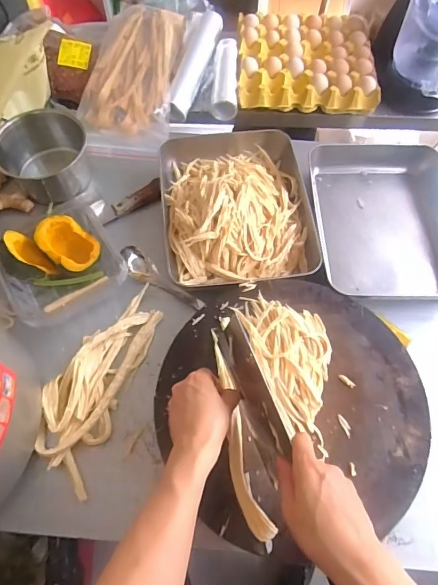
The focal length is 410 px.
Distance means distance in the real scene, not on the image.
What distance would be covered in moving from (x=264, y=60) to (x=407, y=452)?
81.9 cm

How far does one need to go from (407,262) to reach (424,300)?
7.7cm

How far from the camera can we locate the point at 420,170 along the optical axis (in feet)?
2.396

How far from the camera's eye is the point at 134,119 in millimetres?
784

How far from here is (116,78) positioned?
2.703ft

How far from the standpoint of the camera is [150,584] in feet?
1.052

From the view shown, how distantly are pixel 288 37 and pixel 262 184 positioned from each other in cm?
47.5

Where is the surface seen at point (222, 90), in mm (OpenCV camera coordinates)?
(7, -422, 855)

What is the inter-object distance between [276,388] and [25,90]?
0.620 m

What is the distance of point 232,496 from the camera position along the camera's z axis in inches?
18.87

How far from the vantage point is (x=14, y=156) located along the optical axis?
73.5 centimetres

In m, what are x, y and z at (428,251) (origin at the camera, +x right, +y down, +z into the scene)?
(0.349, -0.069, 0.684)

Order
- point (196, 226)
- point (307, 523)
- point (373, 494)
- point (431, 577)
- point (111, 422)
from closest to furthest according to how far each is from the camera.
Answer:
point (307, 523) → point (373, 494) → point (111, 422) → point (196, 226) → point (431, 577)

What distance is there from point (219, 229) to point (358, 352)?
10.51 inches

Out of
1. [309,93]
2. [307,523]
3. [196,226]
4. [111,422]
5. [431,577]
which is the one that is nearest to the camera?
[307,523]

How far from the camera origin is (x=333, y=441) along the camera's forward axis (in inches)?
20.09

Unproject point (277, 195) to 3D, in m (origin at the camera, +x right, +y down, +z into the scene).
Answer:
(0.099, -0.163, 0.690)

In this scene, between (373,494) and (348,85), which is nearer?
(373,494)

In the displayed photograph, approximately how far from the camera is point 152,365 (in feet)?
1.977

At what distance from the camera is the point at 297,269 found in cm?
66.5

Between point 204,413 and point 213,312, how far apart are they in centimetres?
17.3

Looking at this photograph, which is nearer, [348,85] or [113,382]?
[113,382]

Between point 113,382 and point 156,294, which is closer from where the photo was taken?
point 113,382
